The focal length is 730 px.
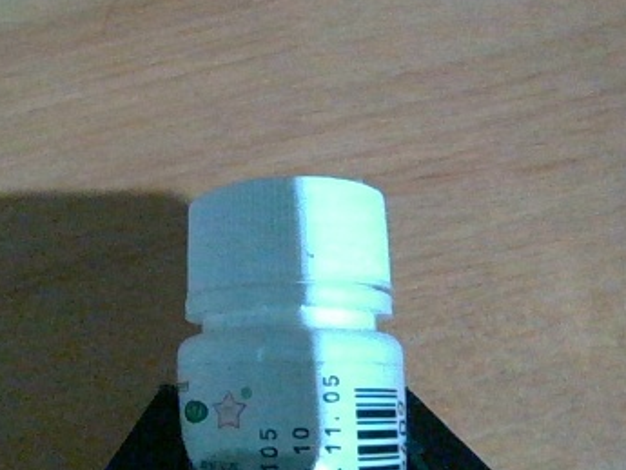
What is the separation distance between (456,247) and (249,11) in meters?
0.074

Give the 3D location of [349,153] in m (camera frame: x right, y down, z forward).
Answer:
(0.007, -0.016, 0.147)

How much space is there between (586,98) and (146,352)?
0.107 metres

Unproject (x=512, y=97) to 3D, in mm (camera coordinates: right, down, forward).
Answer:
(42, -29, 160)

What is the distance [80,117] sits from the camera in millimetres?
146

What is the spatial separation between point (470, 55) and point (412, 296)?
2.51 inches

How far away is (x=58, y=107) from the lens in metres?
0.147

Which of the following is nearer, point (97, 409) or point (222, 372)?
point (222, 372)

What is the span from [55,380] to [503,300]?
79 mm

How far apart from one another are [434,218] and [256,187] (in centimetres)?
6.2

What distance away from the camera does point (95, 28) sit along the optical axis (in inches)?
6.31

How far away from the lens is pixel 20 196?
13.4 cm

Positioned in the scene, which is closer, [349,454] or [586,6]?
[349,454]

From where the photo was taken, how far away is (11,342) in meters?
0.118

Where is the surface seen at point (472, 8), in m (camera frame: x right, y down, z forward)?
(0.036, -0.052, 0.174)

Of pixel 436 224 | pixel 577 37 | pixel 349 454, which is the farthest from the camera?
pixel 577 37

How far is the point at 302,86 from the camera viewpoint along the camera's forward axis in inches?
6.14

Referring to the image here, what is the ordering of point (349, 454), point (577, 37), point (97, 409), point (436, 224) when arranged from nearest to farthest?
point (349, 454), point (97, 409), point (436, 224), point (577, 37)

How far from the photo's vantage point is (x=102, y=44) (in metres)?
0.158

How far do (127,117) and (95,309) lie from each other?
1.77 inches

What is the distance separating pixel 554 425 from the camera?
12.1 cm

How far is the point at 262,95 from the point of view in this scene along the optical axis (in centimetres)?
15.4
